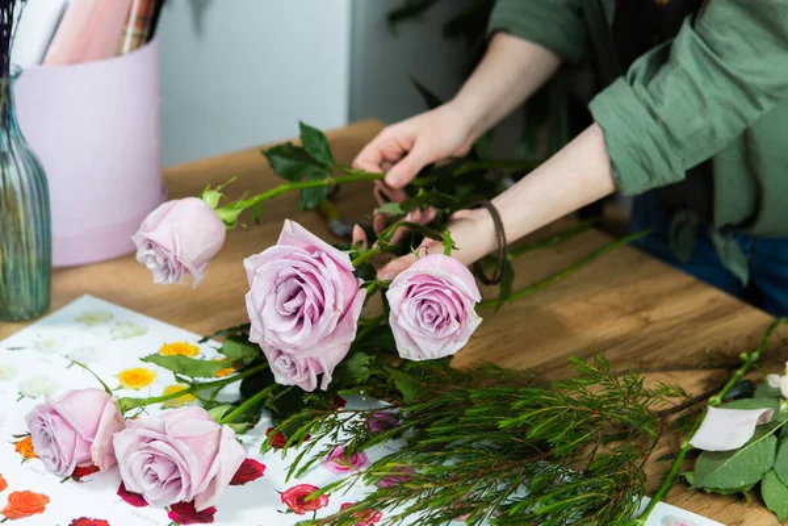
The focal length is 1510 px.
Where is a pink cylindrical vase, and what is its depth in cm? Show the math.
Position in the image: (95, 150)
Opposite edges: (97, 61), (97, 261)
Span in pixels = 261 − 61 = 200 px
Physical span ≈ 21.6 cm
Depth = focal length × physical span / span in pixels = 1510 × 21.6 / 200 = 163.1 cm
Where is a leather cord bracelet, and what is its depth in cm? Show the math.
Position in the image: (498, 249)
Opposite edges: (493, 284), (494, 205)
Span in pixels = √((494 − 493)² + (284 − 205)²) = 79 px
Physical span ≈ 7.9 cm
Depth = focal length × physical span / span in pixels = 1510 × 7.9 / 79 = 151.0 cm
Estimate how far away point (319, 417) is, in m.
1.370
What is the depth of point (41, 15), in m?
1.535
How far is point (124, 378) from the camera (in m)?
1.491
